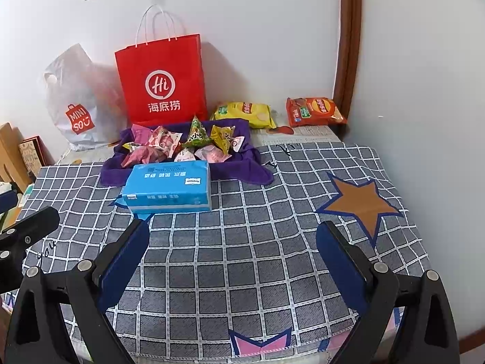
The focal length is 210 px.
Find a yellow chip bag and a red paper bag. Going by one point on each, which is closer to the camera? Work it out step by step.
Yellow chip bag: pixel (244, 112), depth ≈ 61.5 cm
Red paper bag: pixel (163, 80), depth ≈ 51.5 cm
Depths: 51.5 < 61.5
Answer: red paper bag
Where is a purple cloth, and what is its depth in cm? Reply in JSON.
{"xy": [246, 169], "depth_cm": 42.5}
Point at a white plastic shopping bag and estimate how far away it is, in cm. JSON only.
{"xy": [77, 100], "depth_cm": 45.8}
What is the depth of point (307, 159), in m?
0.481
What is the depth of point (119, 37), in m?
0.502
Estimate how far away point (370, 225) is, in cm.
30.7
